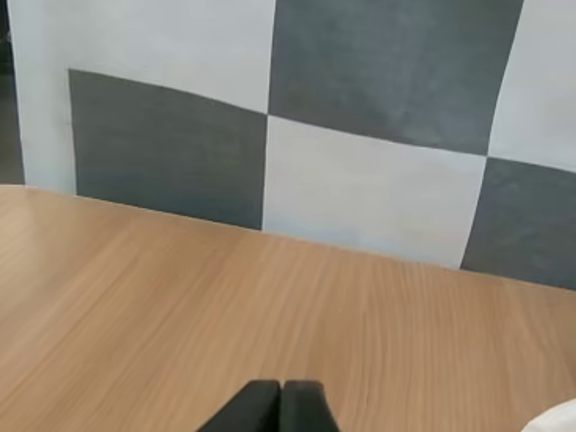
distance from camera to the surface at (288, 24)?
40.5 centimetres.
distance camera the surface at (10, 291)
Roughly 38.1 centimetres from the viewpoint.
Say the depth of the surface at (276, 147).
The camera is 44.5 centimetres from the surface at (276, 147).
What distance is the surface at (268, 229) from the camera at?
It's roughly 47.7 centimetres from the lens.
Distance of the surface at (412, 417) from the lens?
The surface at (412, 417) sits about 30.7 centimetres away.
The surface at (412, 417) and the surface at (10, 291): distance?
About 24.9 centimetres apart.
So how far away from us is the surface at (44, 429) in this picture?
The depth is 28.9 centimetres.
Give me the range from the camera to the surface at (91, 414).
I'd say 29.9 centimetres.
